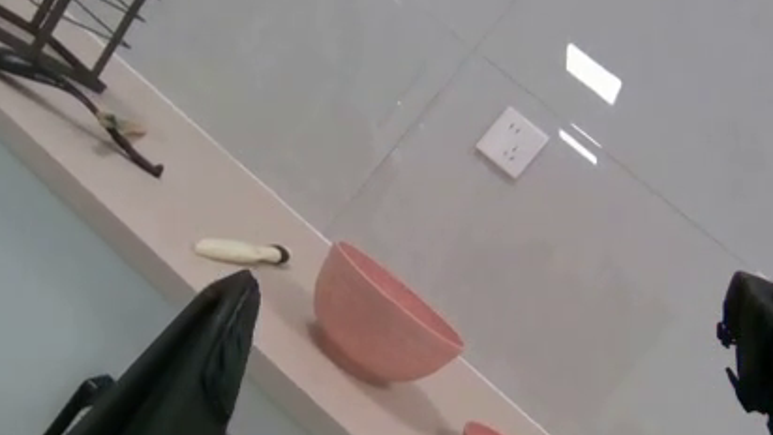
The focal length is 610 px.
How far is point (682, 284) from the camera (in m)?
0.863
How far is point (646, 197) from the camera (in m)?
0.870
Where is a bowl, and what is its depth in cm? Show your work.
Position in the image: (383, 325)
Edge pixels: (318, 280), (432, 372)
Apparent size = sqrt((432 - 318)**2 + (372 - 280)**2) = 146 px
Actual size ~ 11.8 cm
Depth = focal length * actual size / apparent size = 610 * 11.8 / 146 = 49.3 cm
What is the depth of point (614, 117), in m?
0.877
